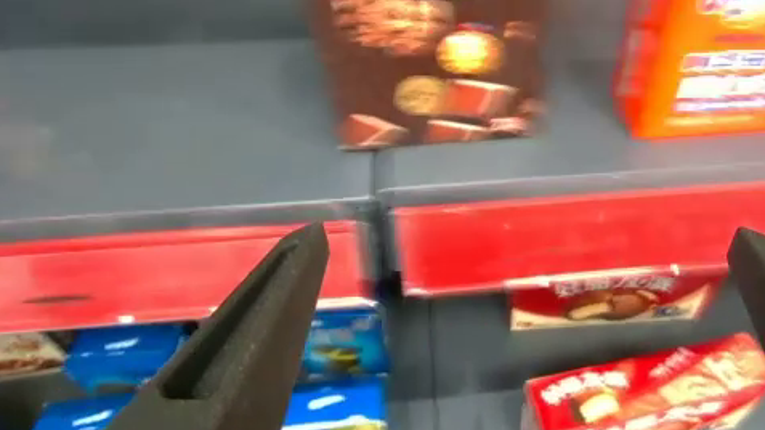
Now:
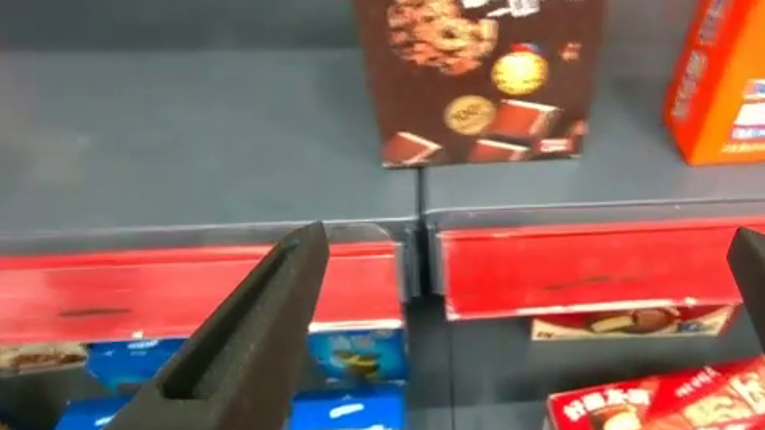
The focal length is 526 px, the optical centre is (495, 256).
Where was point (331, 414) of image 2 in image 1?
[310, 406]
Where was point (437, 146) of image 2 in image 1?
[391, 127]
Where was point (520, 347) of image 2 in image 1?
[501, 338]
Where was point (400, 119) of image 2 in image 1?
[349, 101]
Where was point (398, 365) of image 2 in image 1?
[379, 357]
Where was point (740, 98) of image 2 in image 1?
[678, 72]
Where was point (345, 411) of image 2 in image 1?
[325, 403]
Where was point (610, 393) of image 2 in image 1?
[586, 376]
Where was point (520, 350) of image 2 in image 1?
[500, 341]
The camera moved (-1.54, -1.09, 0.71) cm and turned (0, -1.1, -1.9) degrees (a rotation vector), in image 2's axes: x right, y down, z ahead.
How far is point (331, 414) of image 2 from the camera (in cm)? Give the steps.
Same point in image 1: (310, 406)
Lens distortion: small
Corrected for the turn = (310, 406) rotated by (0, 1.1, 1.9) degrees = (316, 399)
Shift in x = 316 - 331 = -15 px
Pixels from centre = 316 - 495 = -179 px
Depth = (focal length * move right - pixels from centre * move ahead) / shift = (526 * (-1.54) - (-179) * 0.71) / (-15) = (-810.04 - (-127.09)) / (-15) = -682.95 / (-15) = 45.5 cm
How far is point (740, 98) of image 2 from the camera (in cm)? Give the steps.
Same point in image 1: (678, 72)
Lens distortion: small
Corrected for the turn = (678, 72) rotated by (0, 1.1, 1.9) degrees = (695, 77)
Shift in x = 695 - 740 = -45 px
Pixels from centre = 695 - 495 = 200 px
Depth = (focal length * move right - pixels from centre * move ahead) / shift = (526 * (-1.54) - 200 * 0.71) / (-45) = (-810.04 - 142) / (-45) = -952.04 / (-45) = 21.2 cm
